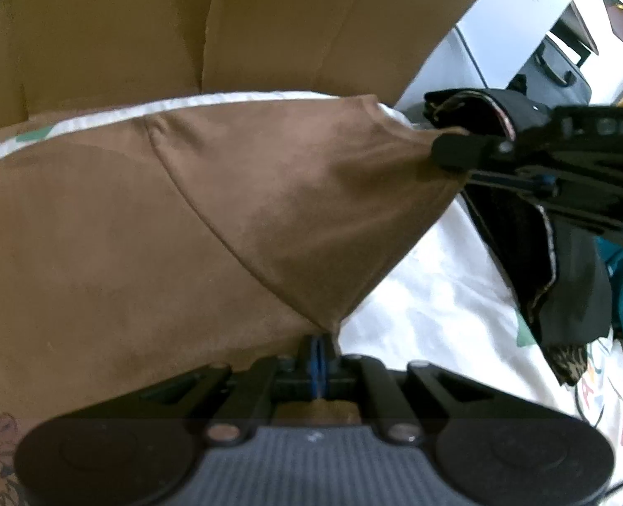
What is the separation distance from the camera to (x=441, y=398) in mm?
68

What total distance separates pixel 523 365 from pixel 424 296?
0.116 metres

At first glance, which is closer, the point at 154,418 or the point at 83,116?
the point at 154,418

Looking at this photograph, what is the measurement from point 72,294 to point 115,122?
5.52 inches

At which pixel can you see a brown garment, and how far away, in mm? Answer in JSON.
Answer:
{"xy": [160, 243], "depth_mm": 156}

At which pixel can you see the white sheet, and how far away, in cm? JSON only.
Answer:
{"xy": [438, 293], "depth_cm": 21.3}

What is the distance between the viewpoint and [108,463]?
0.040 metres

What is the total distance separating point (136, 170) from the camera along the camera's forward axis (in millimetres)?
173

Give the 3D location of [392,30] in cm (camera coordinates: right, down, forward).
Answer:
(7.1, -19.8, 21.4)

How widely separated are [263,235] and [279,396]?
108 millimetres

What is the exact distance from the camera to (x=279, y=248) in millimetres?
179

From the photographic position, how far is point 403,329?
18.8cm

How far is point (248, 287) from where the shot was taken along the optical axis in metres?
0.162

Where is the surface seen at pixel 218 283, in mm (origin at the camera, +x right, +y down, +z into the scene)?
(-49, 16, 157)

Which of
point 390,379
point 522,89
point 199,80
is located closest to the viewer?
point 390,379

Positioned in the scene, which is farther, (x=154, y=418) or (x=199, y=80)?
(x=199, y=80)

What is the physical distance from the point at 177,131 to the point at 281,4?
0.144 meters

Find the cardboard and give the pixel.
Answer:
(110, 40)

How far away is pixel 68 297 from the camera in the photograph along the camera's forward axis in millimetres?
121

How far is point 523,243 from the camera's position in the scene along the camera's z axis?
213 mm
